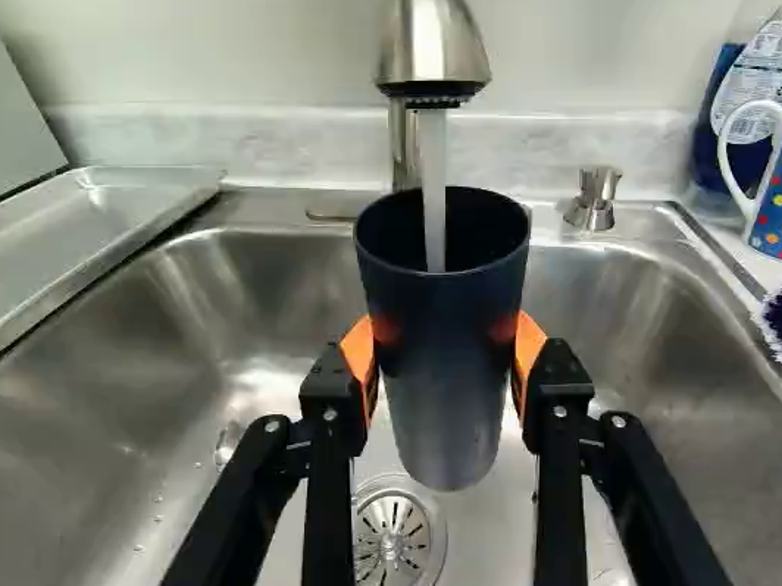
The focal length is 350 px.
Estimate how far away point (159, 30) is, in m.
0.410
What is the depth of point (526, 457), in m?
0.388
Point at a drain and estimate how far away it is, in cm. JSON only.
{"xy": [400, 523], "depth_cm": 35.3}
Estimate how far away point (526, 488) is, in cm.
36.7
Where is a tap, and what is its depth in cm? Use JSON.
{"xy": [590, 210], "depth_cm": 37.4}
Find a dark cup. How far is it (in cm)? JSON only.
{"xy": [443, 325], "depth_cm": 12.6}
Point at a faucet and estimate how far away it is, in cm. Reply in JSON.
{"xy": [432, 60], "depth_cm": 13.4}
